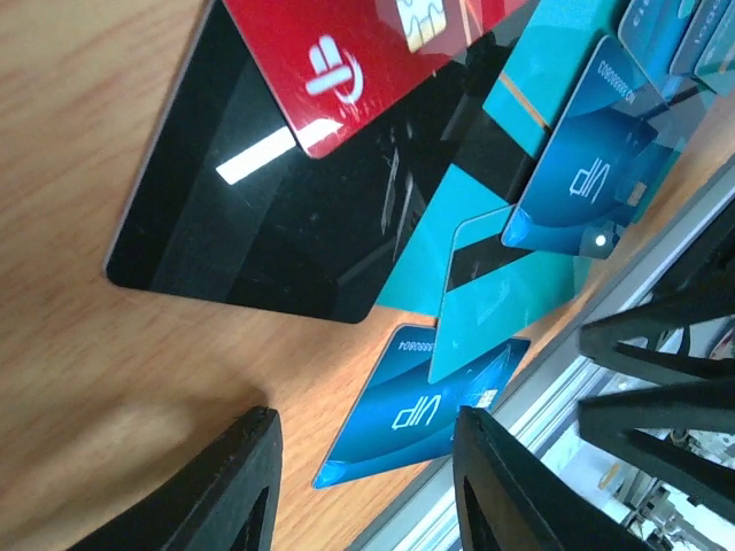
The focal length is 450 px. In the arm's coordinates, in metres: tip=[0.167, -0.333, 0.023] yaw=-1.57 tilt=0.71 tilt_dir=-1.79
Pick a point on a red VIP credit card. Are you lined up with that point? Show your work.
Red VIP credit card: at (338, 62)
Spot straight below the gripper: (326, 389)
Error right in the image ≈ 0.004 m
Error up in the image ≈ 0.070 m
Image right, in the arm's axes = (cos(yaw), sin(yaw)) = (cos(-1.57), sin(-1.57)) = (0.001, -1.000)
Image up, in the arm's axes = (-sin(yaw), cos(yaw)) = (1.000, 0.001)
Move = error right × image right + error up × image up = 0.004 × (0.001, -1.000) + 0.070 × (1.000, 0.001) = (0.070, -0.004) m
Goal = tip + move = (0.167, -0.333) + (0.070, -0.004) = (0.237, -0.337) m
Length of the move = √(0.070² + (-0.004)²) = 0.070 m
Lined up (within 0.02 m)? 0.070 ≥ 0.02, so no
